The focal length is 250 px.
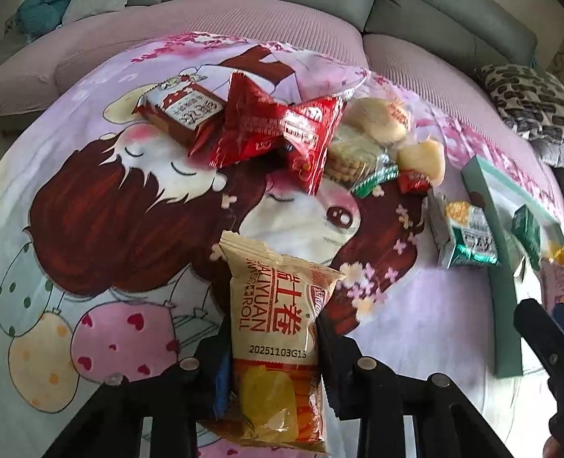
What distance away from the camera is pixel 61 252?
0.359ft

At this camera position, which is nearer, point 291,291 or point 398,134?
point 291,291

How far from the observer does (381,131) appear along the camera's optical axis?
7.35 inches

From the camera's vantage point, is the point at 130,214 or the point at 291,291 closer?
the point at 291,291

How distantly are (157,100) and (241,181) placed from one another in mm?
92

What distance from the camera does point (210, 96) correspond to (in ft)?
0.546

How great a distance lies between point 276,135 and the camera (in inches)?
5.47

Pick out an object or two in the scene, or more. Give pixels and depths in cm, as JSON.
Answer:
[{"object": "pink cartoon-printed blanket", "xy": [82, 199], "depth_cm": 12.9}]

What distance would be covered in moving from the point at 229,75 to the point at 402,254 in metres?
0.225

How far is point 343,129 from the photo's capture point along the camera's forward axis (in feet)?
0.622

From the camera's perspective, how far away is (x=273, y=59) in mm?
264

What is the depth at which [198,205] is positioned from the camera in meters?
0.152

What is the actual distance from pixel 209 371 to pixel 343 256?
0.356 ft

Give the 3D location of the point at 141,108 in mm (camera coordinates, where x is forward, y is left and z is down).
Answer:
(162, 110, -98)

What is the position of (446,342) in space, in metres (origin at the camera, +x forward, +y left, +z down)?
(0.137, -0.117, 0.076)

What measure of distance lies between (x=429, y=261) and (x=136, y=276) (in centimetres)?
19.7

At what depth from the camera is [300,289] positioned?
0.323 feet

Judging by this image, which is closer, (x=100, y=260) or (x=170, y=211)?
(x=100, y=260)
